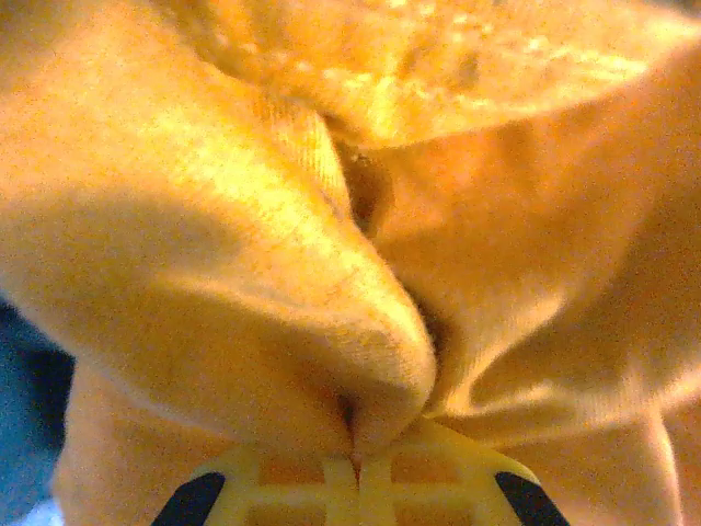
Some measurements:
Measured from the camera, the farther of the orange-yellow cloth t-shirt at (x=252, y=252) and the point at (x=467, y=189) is the point at (x=467, y=189).
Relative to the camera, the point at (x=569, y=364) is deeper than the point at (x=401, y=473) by 2.2 centimetres.
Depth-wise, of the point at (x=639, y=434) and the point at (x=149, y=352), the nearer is the point at (x=149, y=352).
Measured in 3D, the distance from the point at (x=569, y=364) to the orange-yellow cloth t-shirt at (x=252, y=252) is 6.7 centimetres.
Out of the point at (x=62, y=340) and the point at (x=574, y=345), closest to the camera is the point at (x=62, y=340).
